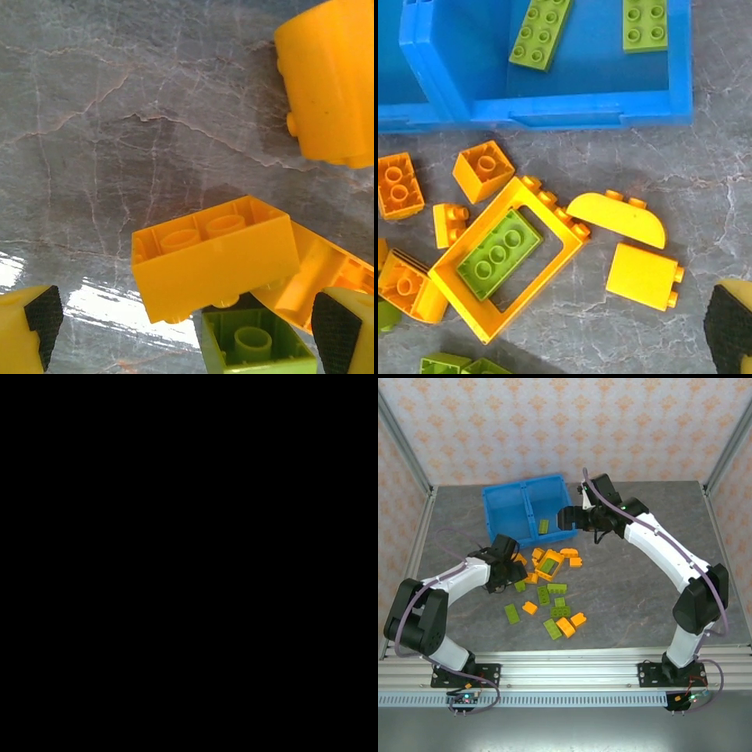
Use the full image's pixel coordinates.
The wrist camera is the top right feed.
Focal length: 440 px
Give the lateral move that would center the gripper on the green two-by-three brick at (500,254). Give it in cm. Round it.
Left 1cm.

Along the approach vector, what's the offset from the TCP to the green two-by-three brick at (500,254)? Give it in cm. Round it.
18cm.

